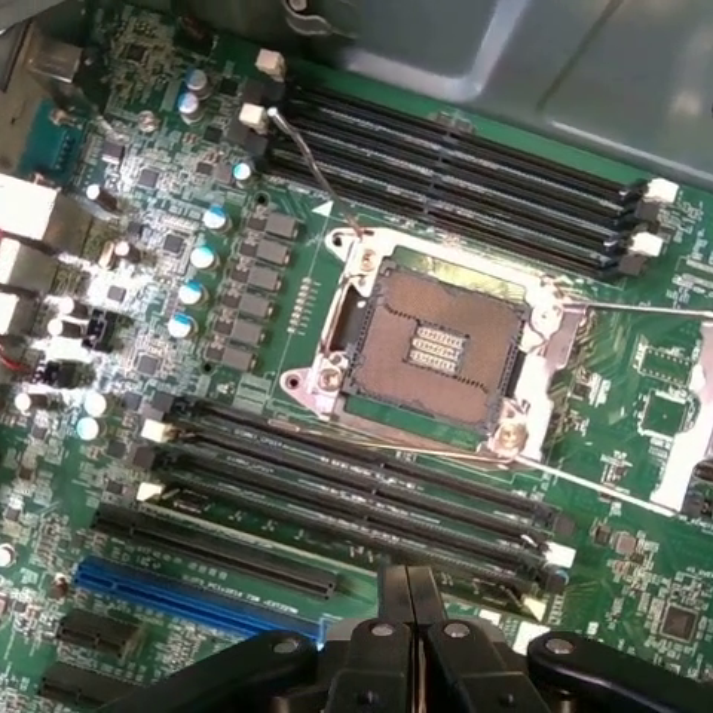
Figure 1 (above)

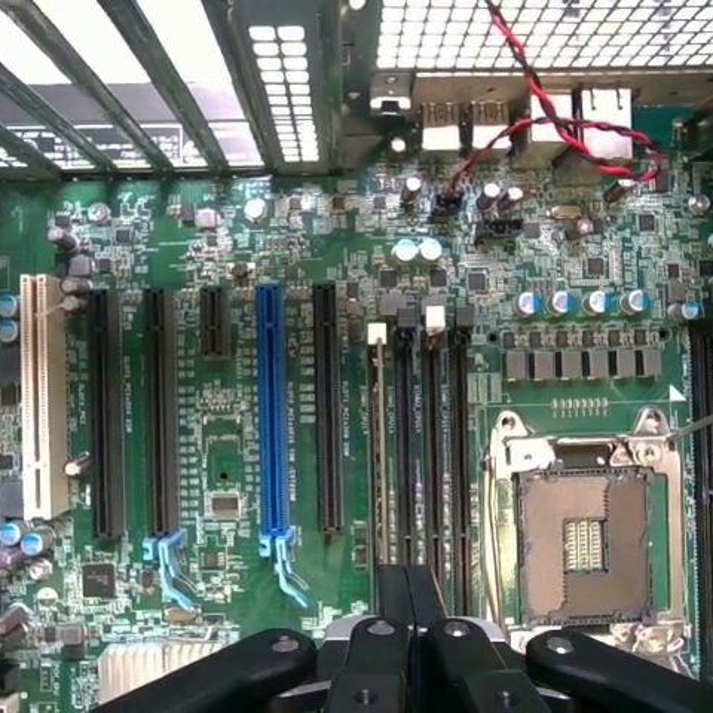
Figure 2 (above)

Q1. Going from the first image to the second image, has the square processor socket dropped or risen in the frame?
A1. Dropped

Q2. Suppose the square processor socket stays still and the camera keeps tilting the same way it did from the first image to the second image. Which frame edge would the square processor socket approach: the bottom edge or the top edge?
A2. The bottom edge

